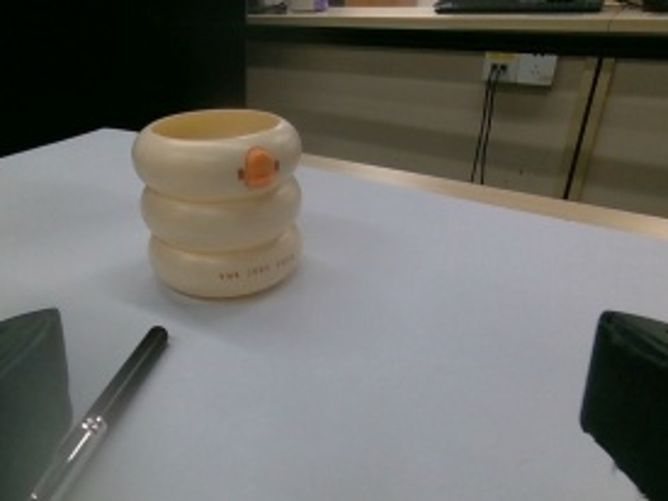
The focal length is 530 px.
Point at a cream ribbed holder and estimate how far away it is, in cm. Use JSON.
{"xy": [217, 156], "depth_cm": 28.2}
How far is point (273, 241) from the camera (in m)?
0.324
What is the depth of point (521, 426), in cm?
23.2
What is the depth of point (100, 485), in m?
0.213
